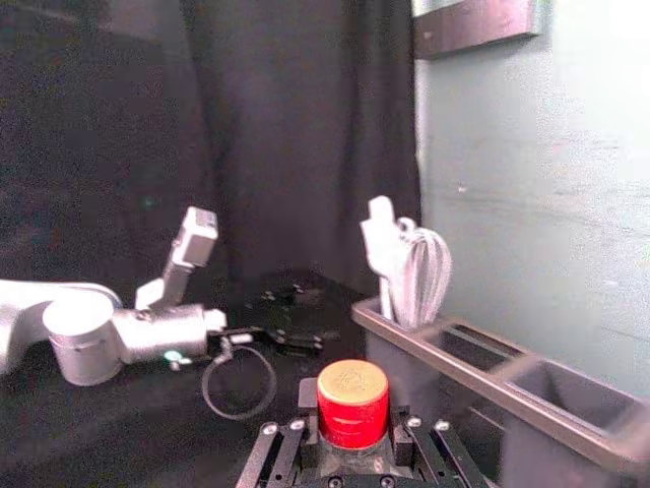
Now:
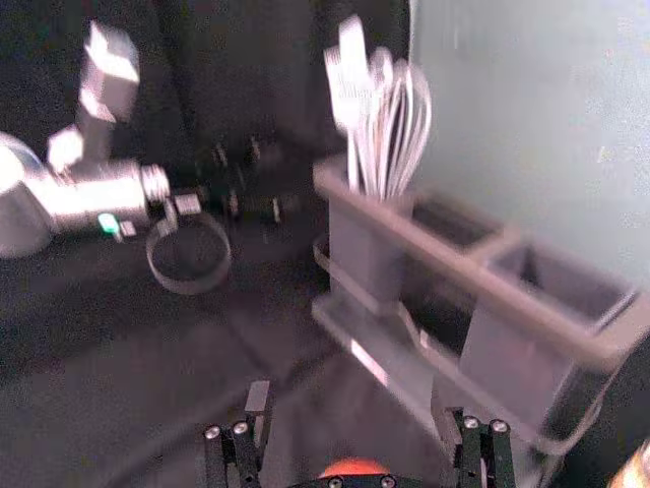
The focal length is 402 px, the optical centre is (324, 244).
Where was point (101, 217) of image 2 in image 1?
[167, 349]
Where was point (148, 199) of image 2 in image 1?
[209, 333]
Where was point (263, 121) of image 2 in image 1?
[298, 262]
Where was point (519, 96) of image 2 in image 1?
[527, 234]
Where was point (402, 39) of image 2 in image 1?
[417, 191]
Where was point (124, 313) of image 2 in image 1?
[178, 441]
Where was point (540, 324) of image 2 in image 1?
[562, 430]
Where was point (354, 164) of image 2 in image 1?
[387, 299]
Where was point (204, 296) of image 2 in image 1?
[252, 424]
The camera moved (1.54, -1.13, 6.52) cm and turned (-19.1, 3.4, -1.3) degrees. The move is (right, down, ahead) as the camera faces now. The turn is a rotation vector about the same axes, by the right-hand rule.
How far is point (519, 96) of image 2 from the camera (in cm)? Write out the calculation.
Match in image 1: (527, 234)
Lens distortion: small
Corrected for the turn = (527, 234) rotated by (19.1, -3.4, 1.3) degrees = (511, 101)
Shift in x = 511 - 519 = -8 px, too small to triangulate
Depth by eye ≈ 73.4 cm
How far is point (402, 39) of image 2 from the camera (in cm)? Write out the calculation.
Match in image 1: (417, 191)
Lens distortion: small
Corrected for the turn = (417, 191) rotated by (19.1, -3.4, 1.3) degrees = (403, 46)
Shift in y = 46 - 39 = 7 px, too small to triangulate
Depth by eye ≈ 83.5 cm
